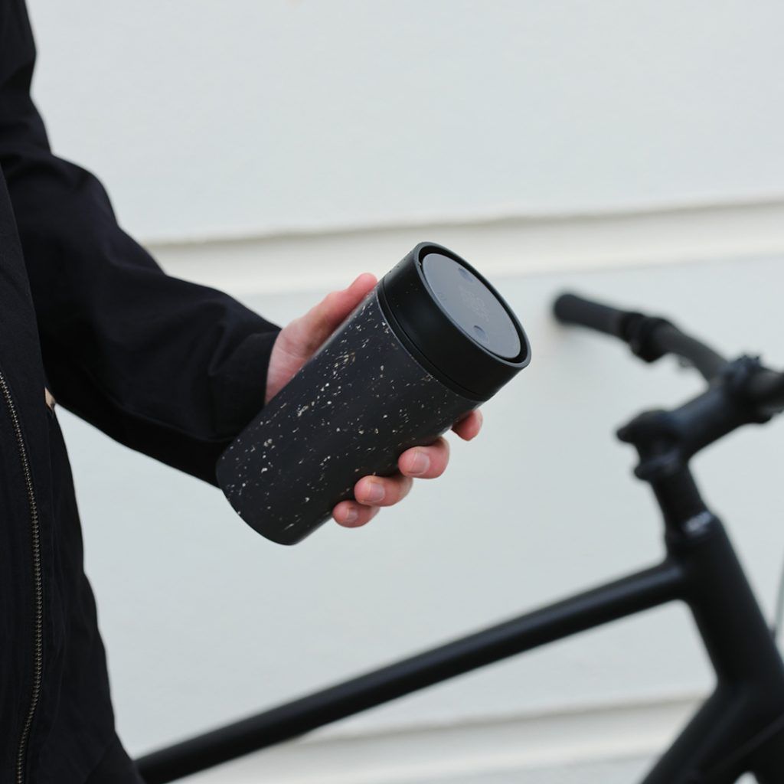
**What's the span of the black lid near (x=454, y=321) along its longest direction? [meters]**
~0.081 metres

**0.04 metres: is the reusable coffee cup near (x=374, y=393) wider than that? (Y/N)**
Y

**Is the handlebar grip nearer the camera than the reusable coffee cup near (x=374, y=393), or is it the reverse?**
the reusable coffee cup

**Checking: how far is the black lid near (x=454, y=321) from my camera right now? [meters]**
~0.738 metres

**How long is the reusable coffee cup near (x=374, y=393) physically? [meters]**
~0.180 metres

